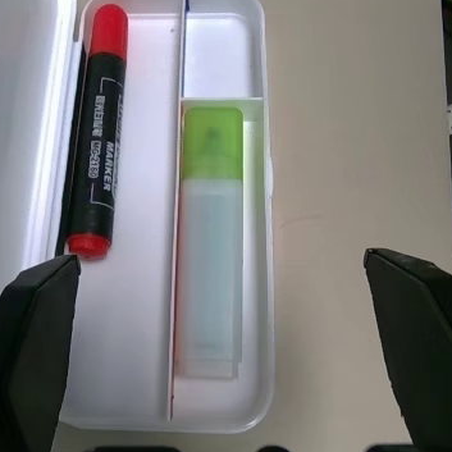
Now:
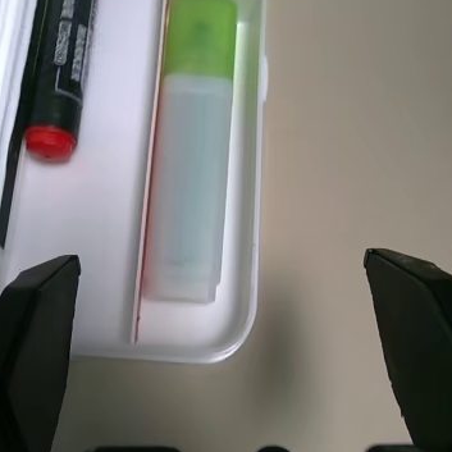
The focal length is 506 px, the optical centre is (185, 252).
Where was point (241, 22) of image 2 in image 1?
[247, 122]
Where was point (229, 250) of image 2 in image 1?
[248, 330]
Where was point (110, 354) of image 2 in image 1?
[149, 429]
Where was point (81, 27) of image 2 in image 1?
[109, 143]
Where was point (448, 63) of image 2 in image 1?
[438, 143]
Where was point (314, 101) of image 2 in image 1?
[317, 188]
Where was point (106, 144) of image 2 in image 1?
[136, 242]
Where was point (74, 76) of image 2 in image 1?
[106, 186]
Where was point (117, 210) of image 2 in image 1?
[148, 301]
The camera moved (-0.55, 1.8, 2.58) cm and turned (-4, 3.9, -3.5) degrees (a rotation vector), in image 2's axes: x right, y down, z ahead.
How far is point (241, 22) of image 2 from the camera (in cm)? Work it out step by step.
In image 1: (247, 122)
Lens distortion: small
Without the rotation = (247, 122) rotated by (4, -3.9, 3.5) degrees = (222, 88)
Parallax in y = 88 − 22 = 66 px
Pixels from centre = 88 − 252 = -164 px
Depth = (focal length × move down − pixels from centre × move ahead) / parallax = (506 × 1.8 − (-164) × 2.58) / 66 = (910.8 − (-423.12)) / 66 = 1333.92 / 66 = 20.2 cm
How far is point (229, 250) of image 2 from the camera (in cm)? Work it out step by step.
In image 1: (248, 330)
Lens distortion: small
Without the rotation = (248, 330) rotated by (4, -3.9, 3.5) degrees = (209, 296)
Parallax in y = 296 − 250 = 46 px
Pixels from centre = 296 − 252 = 44 px
Depth = (focal length × move down − pixels from centre × move ahead) / parallax = (506 × 1.8 − 44 × 2.58) / 46 = (910.8 − 113.52) / 46 = 797.28 / 46 = 17.3 cm
